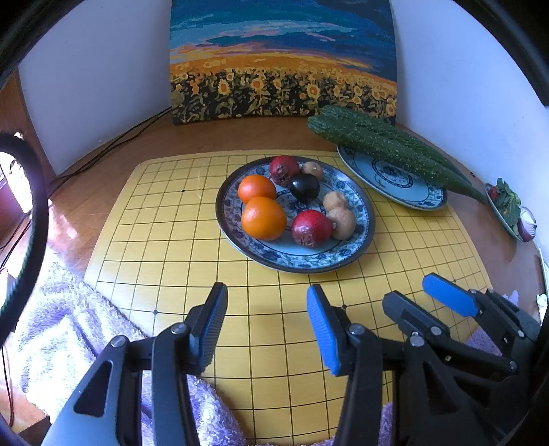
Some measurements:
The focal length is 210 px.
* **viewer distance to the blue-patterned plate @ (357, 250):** 15.7cm.
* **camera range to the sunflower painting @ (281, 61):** 29.7cm.
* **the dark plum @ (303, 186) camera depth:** 18.7cm.
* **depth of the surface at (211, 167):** 24.2cm.
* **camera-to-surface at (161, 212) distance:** 19.7cm.
